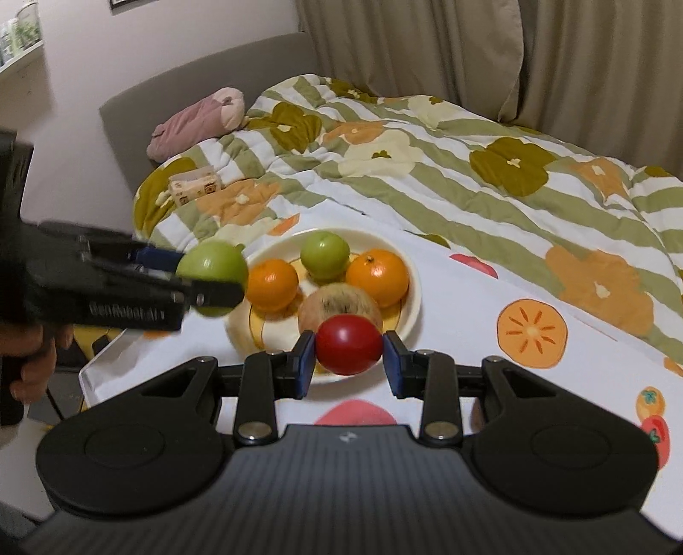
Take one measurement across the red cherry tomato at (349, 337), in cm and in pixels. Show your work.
Physical size ~ 2.7 cm
Endpoints: (349, 314), (349, 375)
Size in the image = 375 - 314 = 61 px
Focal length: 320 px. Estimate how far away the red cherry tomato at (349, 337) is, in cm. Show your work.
Depth = focal length * physical size / size in the image = 320 * 2.7 / 61 = 14.2 cm
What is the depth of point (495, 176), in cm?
79.8
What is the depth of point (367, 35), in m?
1.245
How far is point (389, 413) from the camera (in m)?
0.250
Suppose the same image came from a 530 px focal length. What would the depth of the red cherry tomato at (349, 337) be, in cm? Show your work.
Depth = focal length * physical size / size in the image = 530 * 2.7 / 61 = 23.5 cm
